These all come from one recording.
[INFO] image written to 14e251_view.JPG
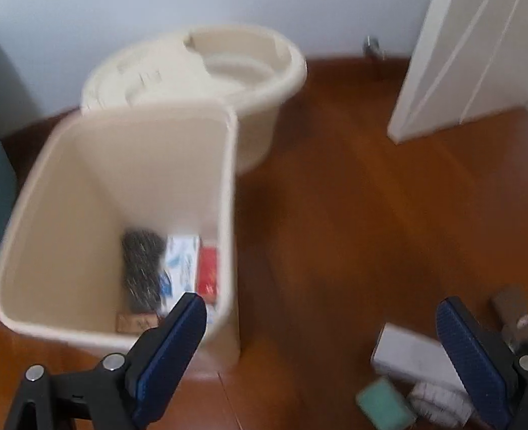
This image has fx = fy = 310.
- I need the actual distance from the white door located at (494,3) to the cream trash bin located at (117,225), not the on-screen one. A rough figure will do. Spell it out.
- seventy-nine centimetres
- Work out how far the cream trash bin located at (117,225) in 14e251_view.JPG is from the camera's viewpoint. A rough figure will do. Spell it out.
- forty-one centimetres
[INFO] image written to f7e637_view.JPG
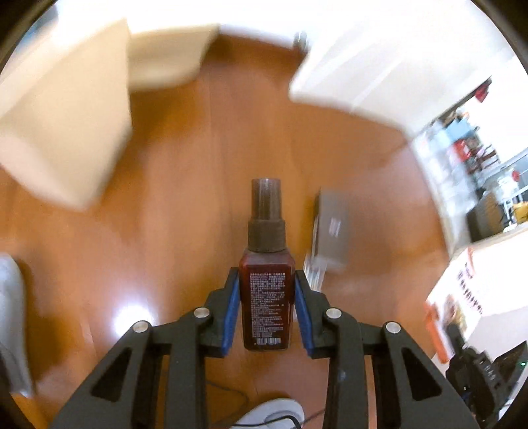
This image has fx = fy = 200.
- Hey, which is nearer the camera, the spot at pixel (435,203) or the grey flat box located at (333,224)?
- the grey flat box located at (333,224)
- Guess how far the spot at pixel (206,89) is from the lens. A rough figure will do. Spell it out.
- forty-one centimetres
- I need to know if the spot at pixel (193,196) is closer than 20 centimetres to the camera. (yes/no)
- no
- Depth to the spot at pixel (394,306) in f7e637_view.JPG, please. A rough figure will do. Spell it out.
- forty-one centimetres
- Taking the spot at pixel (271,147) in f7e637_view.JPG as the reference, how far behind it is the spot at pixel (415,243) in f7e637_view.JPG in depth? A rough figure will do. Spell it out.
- twelve centimetres
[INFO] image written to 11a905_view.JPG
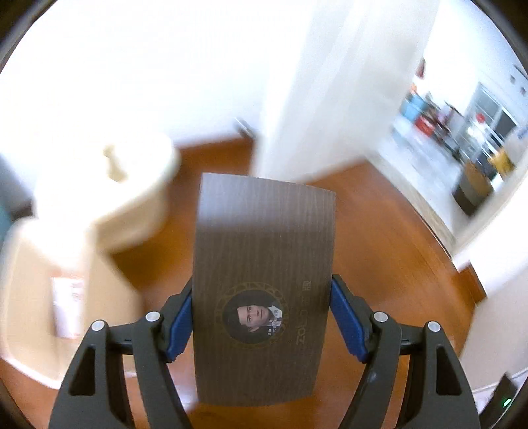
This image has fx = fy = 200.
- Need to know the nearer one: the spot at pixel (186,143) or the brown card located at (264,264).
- the brown card located at (264,264)
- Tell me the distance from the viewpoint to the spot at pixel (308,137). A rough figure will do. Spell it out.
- fifty-eight centimetres
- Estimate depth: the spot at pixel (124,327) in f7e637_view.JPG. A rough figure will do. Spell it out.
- twenty-two centimetres
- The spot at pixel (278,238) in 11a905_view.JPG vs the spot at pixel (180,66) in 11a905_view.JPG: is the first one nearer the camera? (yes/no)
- yes
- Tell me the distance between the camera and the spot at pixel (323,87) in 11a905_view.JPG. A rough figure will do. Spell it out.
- forty-four centimetres
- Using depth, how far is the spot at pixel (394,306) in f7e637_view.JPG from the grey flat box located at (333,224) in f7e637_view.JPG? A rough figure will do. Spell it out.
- thirty centimetres
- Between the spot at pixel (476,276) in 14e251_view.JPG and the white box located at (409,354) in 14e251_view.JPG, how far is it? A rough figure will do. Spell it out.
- twenty-three centimetres
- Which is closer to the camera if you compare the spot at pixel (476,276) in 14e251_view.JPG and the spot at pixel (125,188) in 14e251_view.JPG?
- the spot at pixel (125,188) in 14e251_view.JPG
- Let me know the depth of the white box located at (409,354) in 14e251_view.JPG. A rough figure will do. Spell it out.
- thirty-three centimetres
